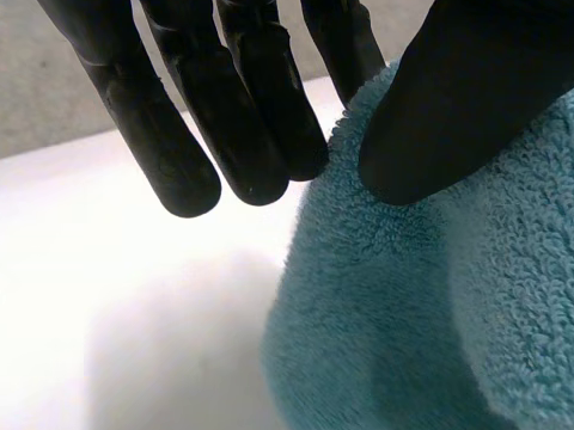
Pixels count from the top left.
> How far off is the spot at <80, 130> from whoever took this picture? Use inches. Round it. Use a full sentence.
The spot at <80, 130> sits 25 in from the camera.
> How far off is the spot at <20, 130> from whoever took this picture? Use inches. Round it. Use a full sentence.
The spot at <20, 130> sits 24 in from the camera.
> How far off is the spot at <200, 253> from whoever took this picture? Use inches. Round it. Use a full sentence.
The spot at <200, 253> sits 14 in from the camera.
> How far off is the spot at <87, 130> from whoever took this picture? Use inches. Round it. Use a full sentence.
The spot at <87, 130> sits 25 in from the camera.
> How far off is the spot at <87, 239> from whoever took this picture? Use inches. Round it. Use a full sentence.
The spot at <87, 239> sits 15 in from the camera.
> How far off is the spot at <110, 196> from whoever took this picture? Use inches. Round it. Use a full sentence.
The spot at <110, 196> sits 18 in from the camera.
